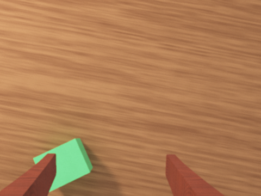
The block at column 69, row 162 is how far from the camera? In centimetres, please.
23.0 cm
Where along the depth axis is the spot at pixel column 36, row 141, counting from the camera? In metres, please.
0.266 m
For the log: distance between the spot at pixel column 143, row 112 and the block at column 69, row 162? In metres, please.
0.098 m
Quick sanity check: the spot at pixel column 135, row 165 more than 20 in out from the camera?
Nope
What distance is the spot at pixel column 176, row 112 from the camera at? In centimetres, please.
28.3 cm
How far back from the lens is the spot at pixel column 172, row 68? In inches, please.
11.4 in
